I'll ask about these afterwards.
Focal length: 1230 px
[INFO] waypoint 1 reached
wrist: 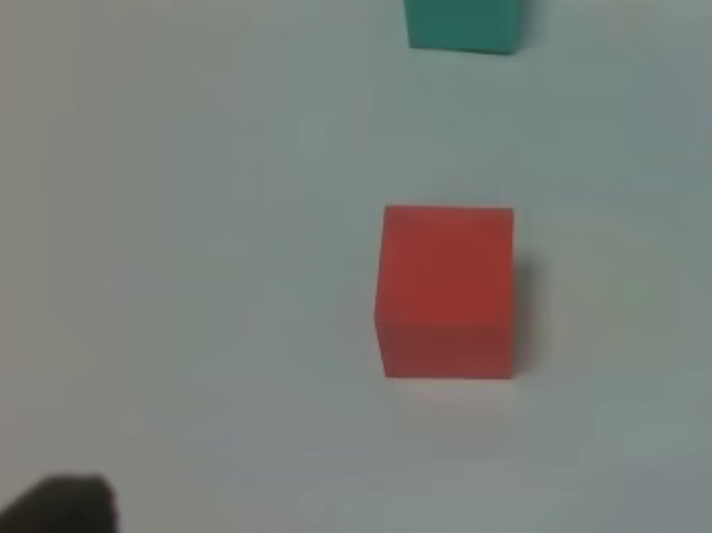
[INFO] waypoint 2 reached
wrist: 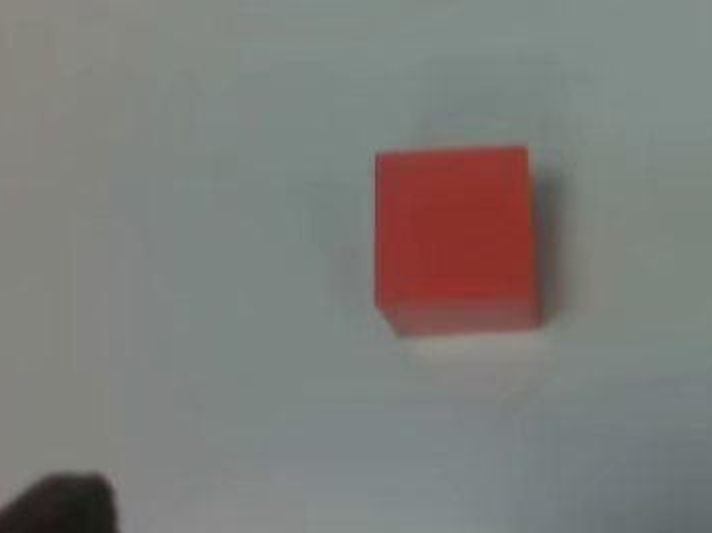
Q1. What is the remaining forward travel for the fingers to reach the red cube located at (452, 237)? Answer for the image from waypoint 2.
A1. 176mm

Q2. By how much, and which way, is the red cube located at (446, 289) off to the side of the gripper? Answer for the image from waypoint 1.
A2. left 11mm

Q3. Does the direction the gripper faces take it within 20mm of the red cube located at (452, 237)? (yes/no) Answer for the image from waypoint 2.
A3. no

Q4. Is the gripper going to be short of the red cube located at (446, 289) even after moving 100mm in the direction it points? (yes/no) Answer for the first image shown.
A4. yes

